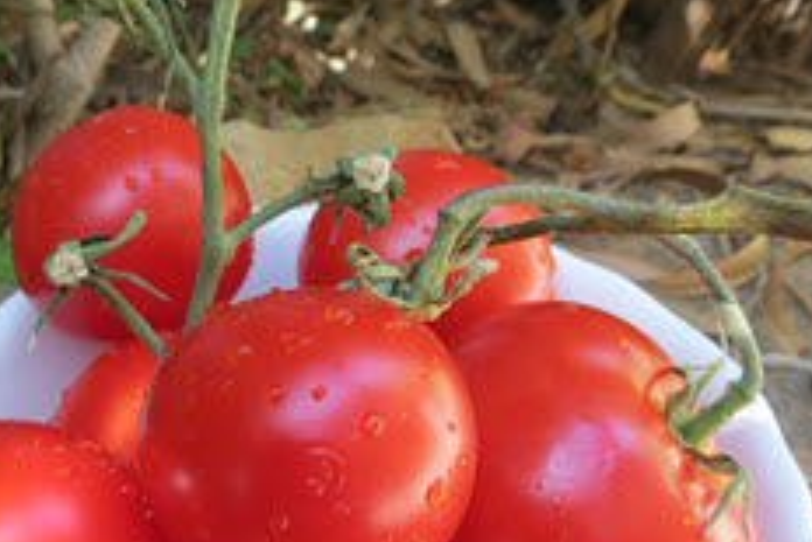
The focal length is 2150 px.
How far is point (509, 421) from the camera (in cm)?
43.3
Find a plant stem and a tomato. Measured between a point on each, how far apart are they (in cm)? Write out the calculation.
Plant stem: pixel (733, 340), depth ≈ 45.6 cm
Tomato: pixel (593, 498), depth ≈ 42.3 cm
Offset in the image plane ≈ 4.8 cm
Depth offset = 45.6 − 42.3 = 3.3 cm
Distance = √(offset in the image plane² + depth offset²) = √(4.8² + 3.3²) = 5.8 cm
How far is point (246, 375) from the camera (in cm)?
40.0
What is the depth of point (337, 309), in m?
0.406
